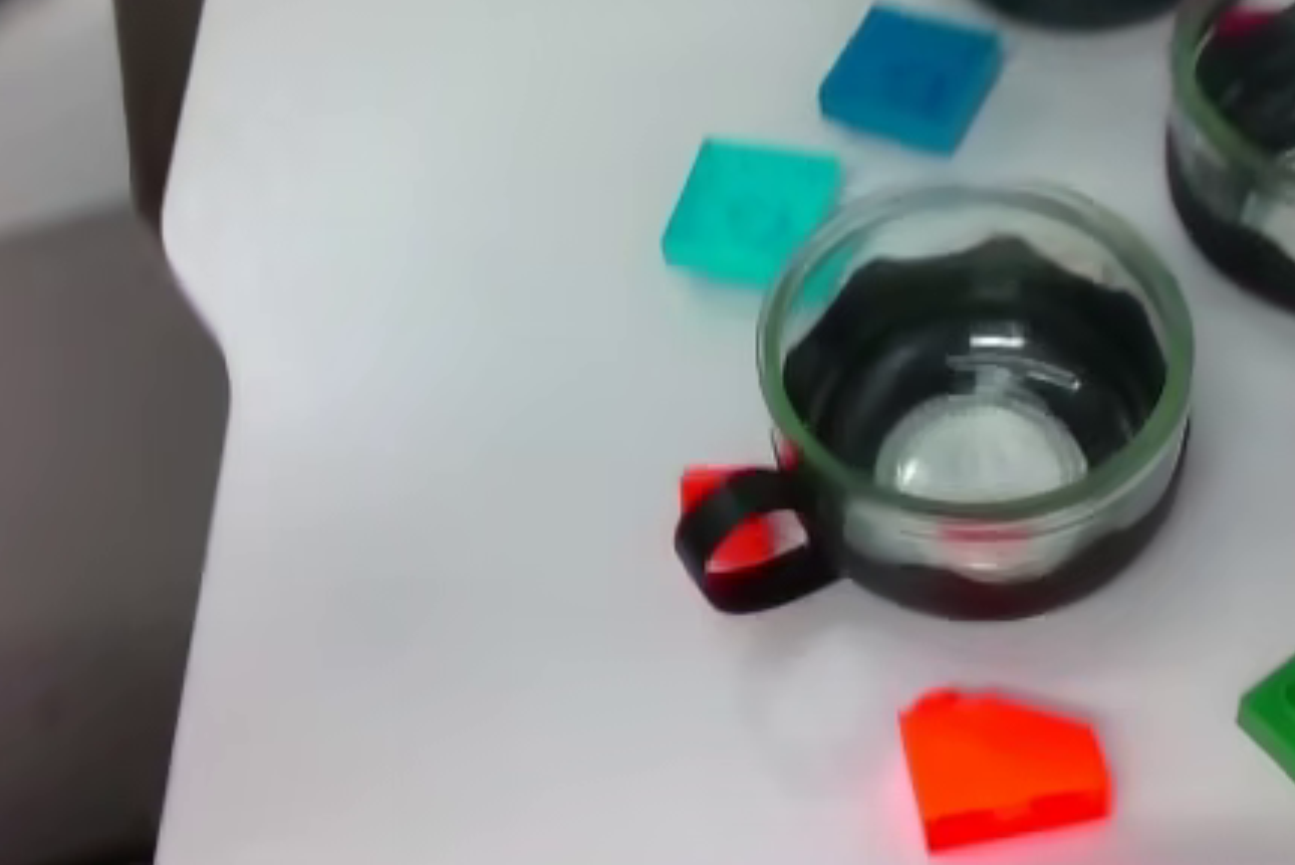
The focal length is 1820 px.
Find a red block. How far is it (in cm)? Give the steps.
Pixel: (998, 770)
Edges: (910, 778), (1095, 738)
Apparent span = √((1095 − 910)² + (778 − 738)²) = 189 px
Actual span ≈ 3.2 cm
Depth = focal length × actual span / apparent span = 1820 × 3.2 / 189 = 30.8 cm
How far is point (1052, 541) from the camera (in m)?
0.308
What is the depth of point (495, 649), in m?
0.349
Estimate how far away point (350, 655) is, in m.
0.353
